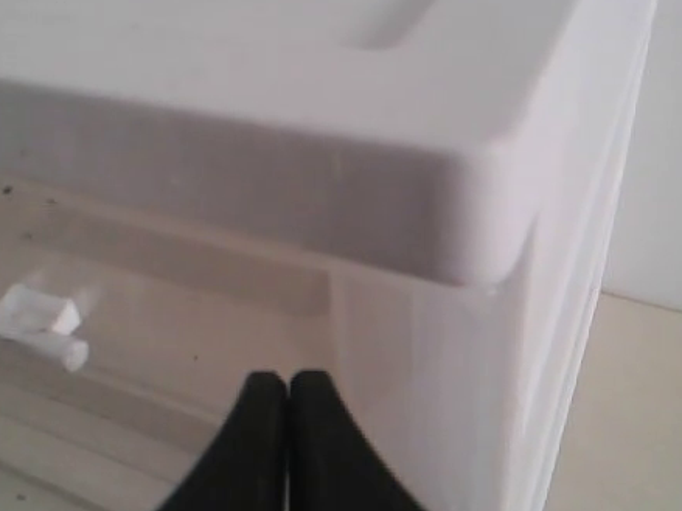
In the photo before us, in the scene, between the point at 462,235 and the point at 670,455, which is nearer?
the point at 462,235

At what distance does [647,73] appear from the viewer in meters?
0.317

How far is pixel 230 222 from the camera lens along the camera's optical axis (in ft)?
0.314

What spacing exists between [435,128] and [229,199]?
27 mm

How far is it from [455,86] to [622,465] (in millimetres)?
275

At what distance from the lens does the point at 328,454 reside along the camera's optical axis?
0.091 meters

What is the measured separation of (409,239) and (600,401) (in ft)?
0.956

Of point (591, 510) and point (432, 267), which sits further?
point (591, 510)

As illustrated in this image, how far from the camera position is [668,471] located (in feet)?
1.050

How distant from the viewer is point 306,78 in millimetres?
93

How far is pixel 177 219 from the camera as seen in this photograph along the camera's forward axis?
100mm

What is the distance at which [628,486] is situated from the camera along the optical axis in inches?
12.41

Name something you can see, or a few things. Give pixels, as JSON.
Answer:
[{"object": "small tab handle", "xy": [24, 314]}]

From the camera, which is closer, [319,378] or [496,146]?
[496,146]

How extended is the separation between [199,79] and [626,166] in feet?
0.959

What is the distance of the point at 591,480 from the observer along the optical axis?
318 mm

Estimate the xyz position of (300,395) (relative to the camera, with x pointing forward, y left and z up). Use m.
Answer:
(0.106, 0.006, -0.019)

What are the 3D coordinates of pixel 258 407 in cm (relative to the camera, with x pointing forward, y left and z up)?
(10.2, 1.1, -2.0)
